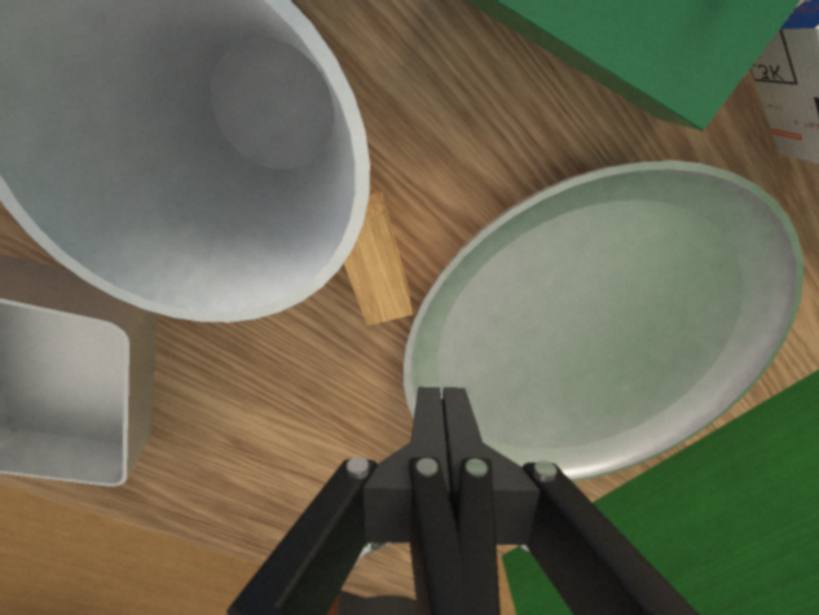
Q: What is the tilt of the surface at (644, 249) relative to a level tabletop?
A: 0 degrees
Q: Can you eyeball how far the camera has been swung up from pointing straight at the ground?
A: 33 degrees
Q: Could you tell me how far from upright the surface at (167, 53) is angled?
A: 7 degrees
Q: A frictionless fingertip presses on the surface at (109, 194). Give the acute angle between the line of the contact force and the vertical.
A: 83 degrees
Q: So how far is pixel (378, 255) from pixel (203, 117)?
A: 8 centimeters
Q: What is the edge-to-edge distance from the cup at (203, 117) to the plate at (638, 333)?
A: 7 centimeters
